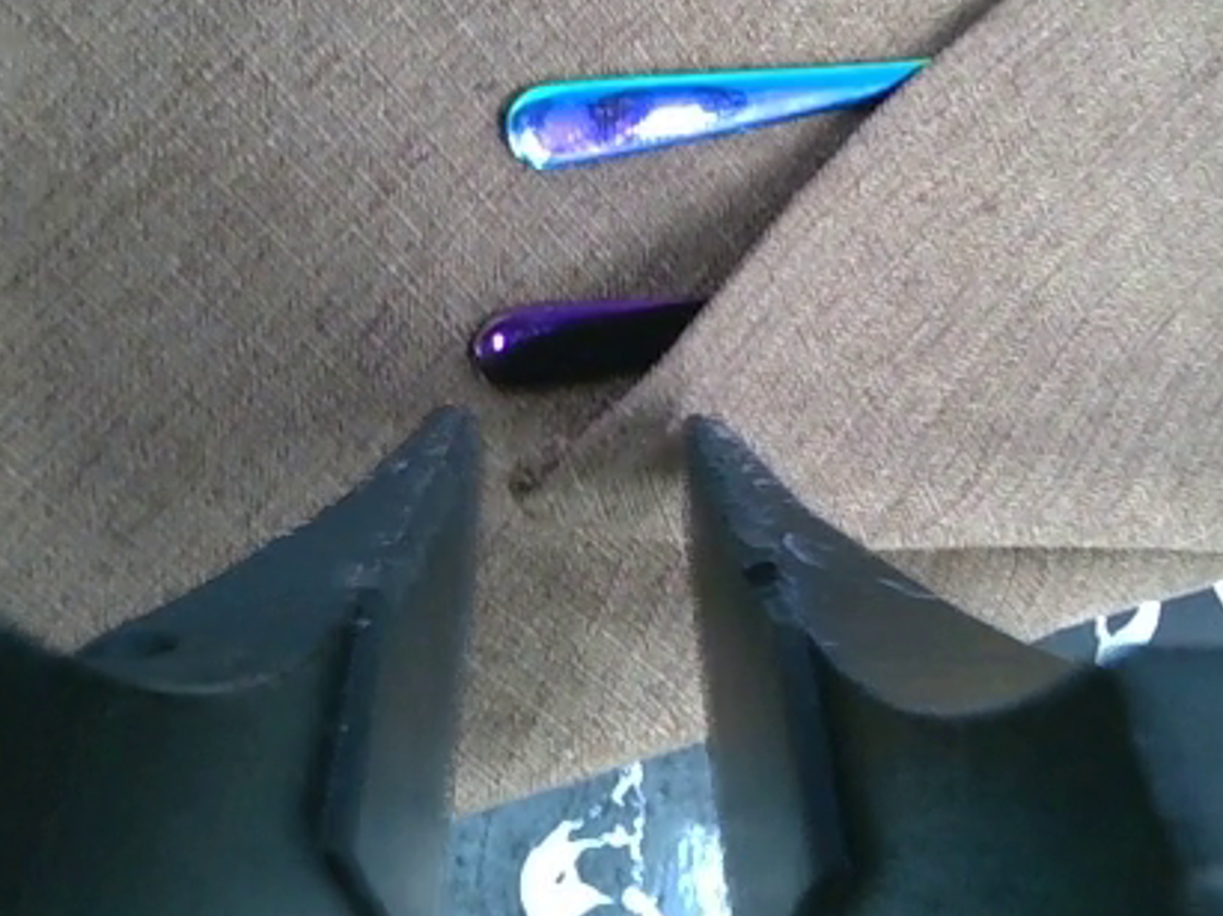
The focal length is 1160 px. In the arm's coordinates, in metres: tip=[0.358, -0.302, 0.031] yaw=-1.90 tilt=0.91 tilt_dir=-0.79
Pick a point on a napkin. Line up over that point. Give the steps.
Napkin: pixel (96, 22)
Where the gripper would land: (528, 426)
Gap right in the picture ≈ -0.056 m
Gap up in the picture ≈ 0.052 m
Picture right, in the arm's axes = (cos(yaw), sin(yaw)) = (cos(-1.90), sin(-1.90)) = (-0.323, -0.946)
Picture up, in the arm's axes = (-sin(yaw), cos(yaw)) = (0.946, -0.323)
Move = gap right · picture right + gap up · picture up = -0.056 · (-0.323, -0.946) + 0.052 · (0.946, -0.323) = (0.067, 0.036) m
New position = tip + move = (0.358, -0.302) + (0.067, 0.036) = (0.425, -0.266) m
Length of the move = √(0.067² + 0.036²) = 0.076 m
Lined up to begin with (within 0.02 m)? 0.076 ≥ 0.02, so no
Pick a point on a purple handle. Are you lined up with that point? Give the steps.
Purple handle: pixel (575, 343)
Where the gripper would land: (528, 426)
Gap right in the picture ≈ 0.005 m
Gap up in the picture ≈ 0.012 m
Picture right, in the arm's axes = (cos(yaw), sin(yaw)) = (cos(-1.90), sin(-1.90)) = (-0.323, -0.946)
Picture up, in the arm's axes = (-sin(yaw), cos(yaw)) = (0.946, -0.323)
Move = gap right · picture right + gap up · picture up = 0.005 · (-0.323, -0.946) + 0.012 · (0.946, -0.323) = (0.010, -0.009) m
New position = tip + move = (0.358, -0.302) + (0.010, -0.009) = (0.368, -0.311) m
Length of the move = √(0.010² + (-0.009)²) = 0.013 m
Lined up (within 0.02 m)? 0.013 < 0.02, so yes
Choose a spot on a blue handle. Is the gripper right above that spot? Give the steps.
Blue handle: pixel (688, 111)
Where the gripper would land: (528, 426)
Gap right in the picture ≈ 0.023 m
Gap up in the picture ≈ 0.045 m
Picture right, in the arm's axes = (cos(yaw), sin(yaw)) = (cos(-1.90), sin(-1.90)) = (-0.323, -0.946)
Picture up, in the arm's axes = (-sin(yaw), cos(yaw)) = (0.946, -0.323)
Move = gap right · picture right + gap up · picture up = 0.023 · (-0.323, -0.946) + 0.045 · (0.946, -0.323) = (0.035, -0.036) m
New position = tip + move = (0.358, -0.302) + (0.035, -0.036) = (0.393, -0.338) m
Length of the move = √(0.035² + (-0.036)²) = 0.050 m
Lined up (within 0.02 m)? 0.050 ≥ 0.02, so no
